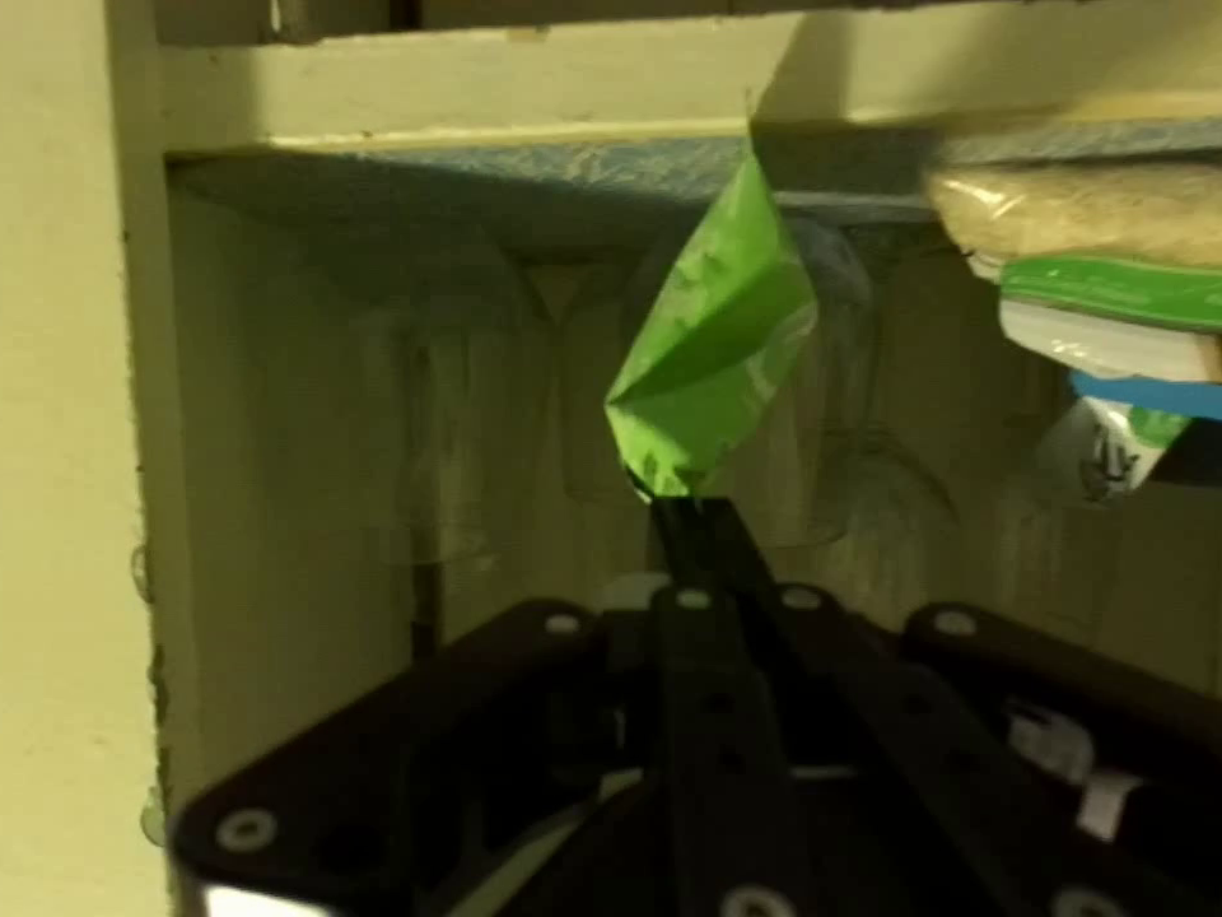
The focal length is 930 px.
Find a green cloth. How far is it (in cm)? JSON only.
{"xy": [716, 344], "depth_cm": 16.4}
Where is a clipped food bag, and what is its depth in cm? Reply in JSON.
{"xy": [1174, 293], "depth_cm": 23.6}
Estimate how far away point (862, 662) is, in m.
0.106
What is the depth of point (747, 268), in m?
0.162
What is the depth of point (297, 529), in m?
0.327
